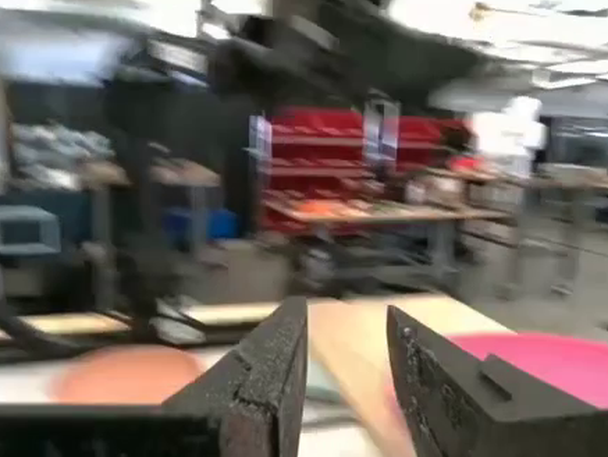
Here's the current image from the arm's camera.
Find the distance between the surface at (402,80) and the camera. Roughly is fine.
31 centimetres.
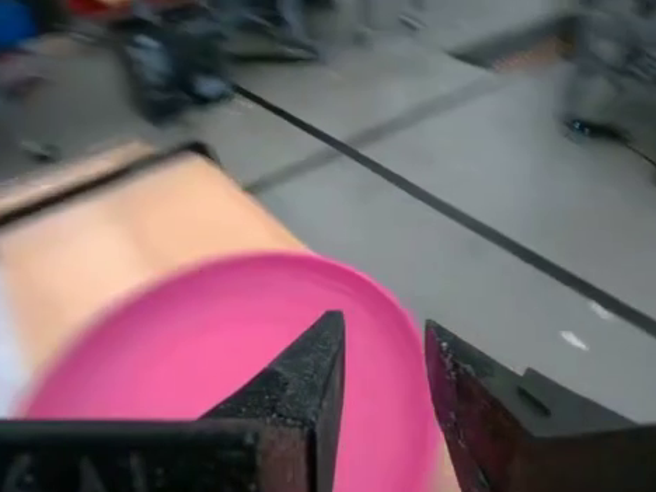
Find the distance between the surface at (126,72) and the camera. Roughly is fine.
263 centimetres.
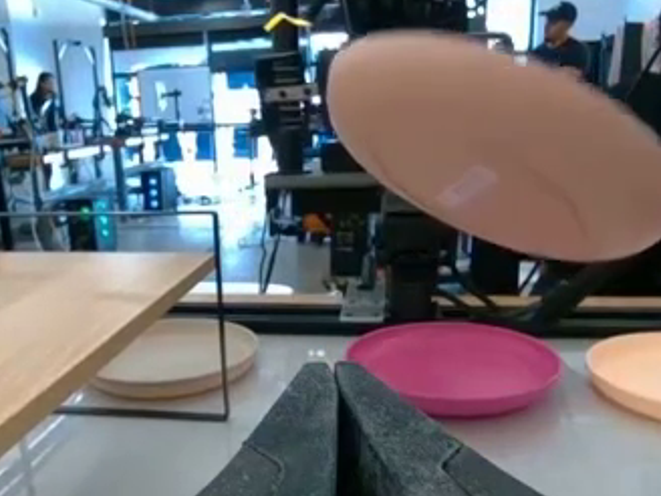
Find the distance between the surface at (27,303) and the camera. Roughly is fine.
39 centimetres.
